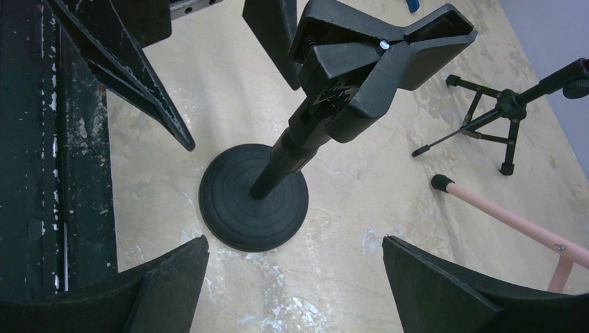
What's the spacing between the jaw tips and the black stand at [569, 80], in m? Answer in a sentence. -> The distance from the fingertips to the black stand at [569, 80] is 0.339 meters.
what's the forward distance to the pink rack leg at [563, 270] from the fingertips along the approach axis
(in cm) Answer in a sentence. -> To be level with the pink rack leg at [563, 270], the gripper must still advance 4.7 centimeters.
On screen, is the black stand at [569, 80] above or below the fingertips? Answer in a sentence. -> In the picture, the black stand at [569, 80] is above the fingertips.
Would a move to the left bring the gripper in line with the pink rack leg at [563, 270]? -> no
